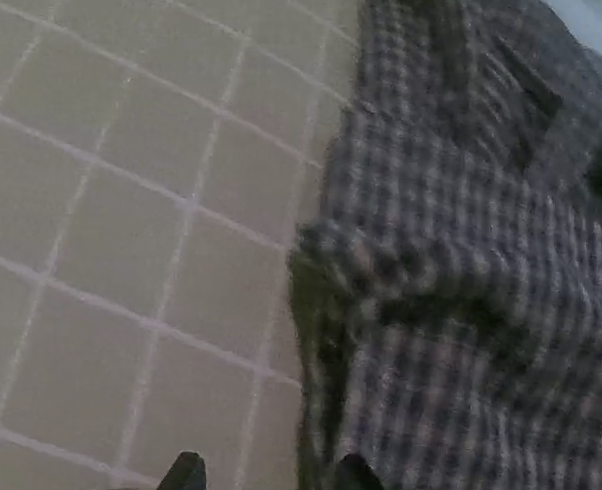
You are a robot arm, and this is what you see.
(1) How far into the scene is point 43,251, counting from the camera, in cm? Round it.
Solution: 16 cm.
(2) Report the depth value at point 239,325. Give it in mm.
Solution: 190 mm.
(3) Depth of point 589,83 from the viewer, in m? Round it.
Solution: 0.33 m.
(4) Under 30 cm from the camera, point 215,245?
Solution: Yes.
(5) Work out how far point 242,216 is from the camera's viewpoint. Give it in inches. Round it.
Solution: 8 in.
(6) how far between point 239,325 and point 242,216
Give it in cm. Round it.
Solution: 4 cm.
